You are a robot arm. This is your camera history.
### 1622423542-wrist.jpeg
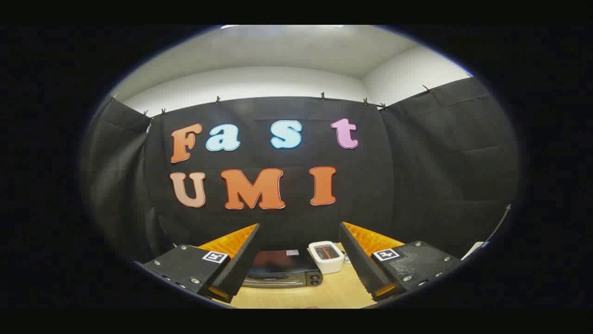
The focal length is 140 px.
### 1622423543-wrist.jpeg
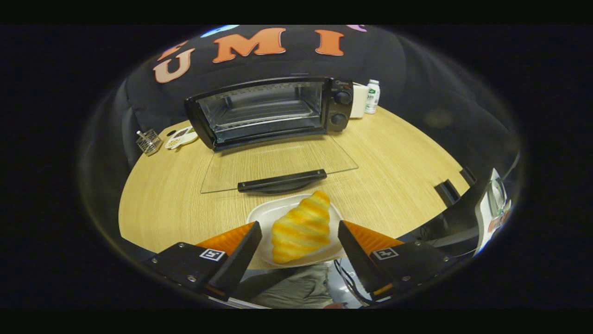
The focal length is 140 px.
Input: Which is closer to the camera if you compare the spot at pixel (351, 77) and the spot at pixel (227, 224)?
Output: the spot at pixel (227, 224)
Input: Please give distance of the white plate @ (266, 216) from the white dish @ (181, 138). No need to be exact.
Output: 52 cm
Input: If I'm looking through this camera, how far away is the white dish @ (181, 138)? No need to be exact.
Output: 43 cm
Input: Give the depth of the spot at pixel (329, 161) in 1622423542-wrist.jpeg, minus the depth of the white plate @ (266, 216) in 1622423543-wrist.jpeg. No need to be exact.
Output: 76 cm
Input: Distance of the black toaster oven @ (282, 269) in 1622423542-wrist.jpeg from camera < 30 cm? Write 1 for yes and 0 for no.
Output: 0
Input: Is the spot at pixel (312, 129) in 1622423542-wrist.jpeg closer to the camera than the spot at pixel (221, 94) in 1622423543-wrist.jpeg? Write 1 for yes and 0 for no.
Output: 0
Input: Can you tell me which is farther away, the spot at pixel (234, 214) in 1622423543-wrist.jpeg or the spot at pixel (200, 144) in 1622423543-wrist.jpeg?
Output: the spot at pixel (200, 144) in 1622423543-wrist.jpeg
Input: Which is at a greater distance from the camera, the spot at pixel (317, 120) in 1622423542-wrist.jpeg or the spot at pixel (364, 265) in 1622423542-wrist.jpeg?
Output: the spot at pixel (317, 120) in 1622423542-wrist.jpeg
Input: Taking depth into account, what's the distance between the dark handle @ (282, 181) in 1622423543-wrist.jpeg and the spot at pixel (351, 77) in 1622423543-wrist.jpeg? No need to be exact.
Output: 96 cm
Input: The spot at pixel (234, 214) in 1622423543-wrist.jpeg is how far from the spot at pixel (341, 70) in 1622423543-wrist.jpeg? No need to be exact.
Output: 102 cm
